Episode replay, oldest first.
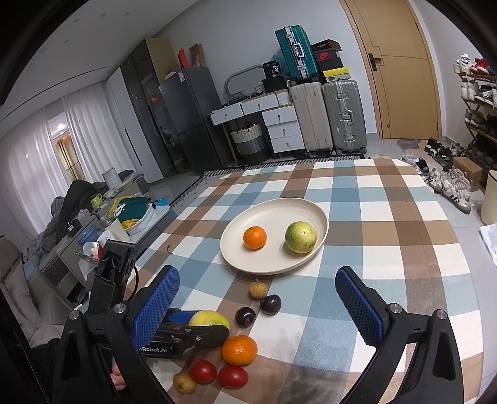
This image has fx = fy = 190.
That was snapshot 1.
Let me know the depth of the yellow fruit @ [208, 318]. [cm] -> 20 cm
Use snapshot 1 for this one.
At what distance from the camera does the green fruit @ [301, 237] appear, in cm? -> 29 cm
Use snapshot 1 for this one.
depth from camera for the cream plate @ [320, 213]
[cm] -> 35 cm
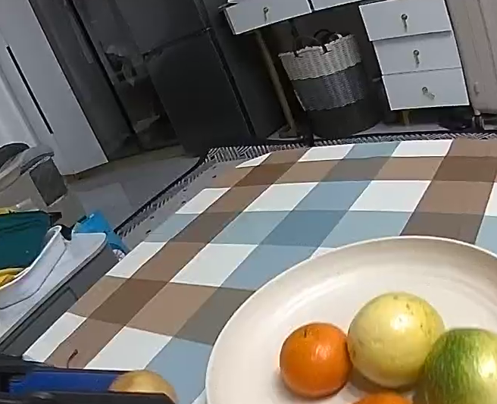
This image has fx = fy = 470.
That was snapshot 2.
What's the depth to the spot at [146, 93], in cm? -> 323 cm
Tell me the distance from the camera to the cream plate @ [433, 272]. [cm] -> 31 cm
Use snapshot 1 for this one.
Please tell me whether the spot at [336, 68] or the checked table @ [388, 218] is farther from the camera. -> the spot at [336, 68]
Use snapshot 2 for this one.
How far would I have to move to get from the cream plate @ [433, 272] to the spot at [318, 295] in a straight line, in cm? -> 9 cm
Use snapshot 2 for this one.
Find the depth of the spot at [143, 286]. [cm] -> 47 cm
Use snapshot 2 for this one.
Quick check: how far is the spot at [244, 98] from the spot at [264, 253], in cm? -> 214 cm
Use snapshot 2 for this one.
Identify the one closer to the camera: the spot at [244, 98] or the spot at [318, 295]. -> the spot at [318, 295]
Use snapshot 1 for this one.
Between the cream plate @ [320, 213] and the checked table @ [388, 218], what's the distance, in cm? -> 14 cm
